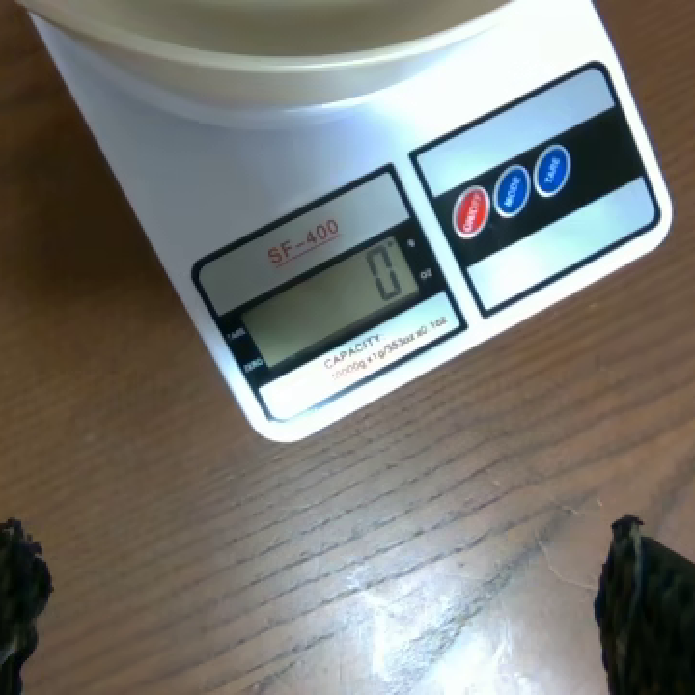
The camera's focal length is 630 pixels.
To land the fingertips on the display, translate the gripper 13 millimetres to the right, 6 millimetres up and 110 millimetres forward.
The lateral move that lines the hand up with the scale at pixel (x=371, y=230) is 14 millimetres to the right.
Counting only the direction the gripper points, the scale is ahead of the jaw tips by 115 millimetres.
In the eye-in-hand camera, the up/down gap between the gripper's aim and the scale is 21 millimetres up.
